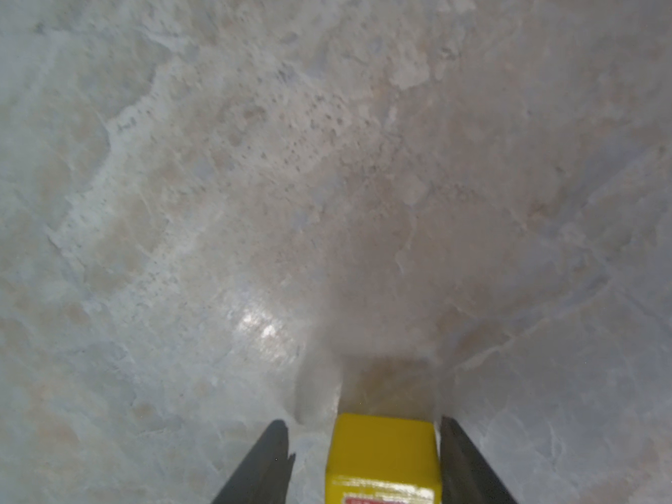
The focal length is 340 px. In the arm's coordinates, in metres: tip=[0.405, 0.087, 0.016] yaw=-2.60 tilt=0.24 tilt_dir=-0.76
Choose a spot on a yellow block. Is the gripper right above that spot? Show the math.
Yellow block: pixel (381, 465)
Going straight down, the gripper lands at: (367, 430)
Offset right in the image ~ 0.004 m
Offset up in the image ~ 0.001 m
Image right, in the arm's axes = (cos(yaw), sin(yaw)) = (cos(-2.60), sin(-2.60)) = (-0.857, -0.516)
Image up, in the arm's axes = (-sin(yaw), cos(yaw)) = (0.516, -0.857)
Move = offset right * image right + offset up * image up = 0.004 * (-0.857, -0.516) + 0.001 * (0.516, -0.857) = (-0.003, -0.003) m
Target = tip + move = (0.405, 0.087) + (-0.003, -0.003) = (0.402, 0.084) m
Distance to move = sqrt((-0.003)**2 + (-0.003)**2) = 0.004 m
Lined up (within 0.02 m)? 0.004 < 0.02, so yes
